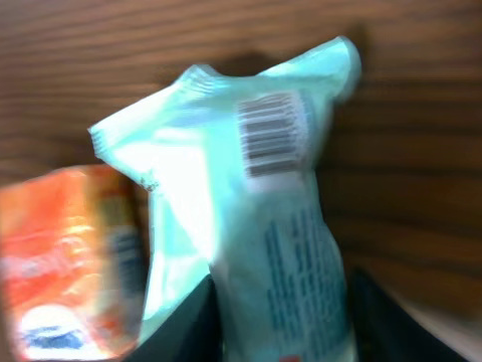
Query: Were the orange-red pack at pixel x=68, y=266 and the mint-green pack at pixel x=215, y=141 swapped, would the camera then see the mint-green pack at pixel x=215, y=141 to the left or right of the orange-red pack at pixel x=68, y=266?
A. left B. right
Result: A.
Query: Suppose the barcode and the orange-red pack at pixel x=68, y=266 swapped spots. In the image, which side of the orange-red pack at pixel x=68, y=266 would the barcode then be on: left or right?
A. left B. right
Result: A.
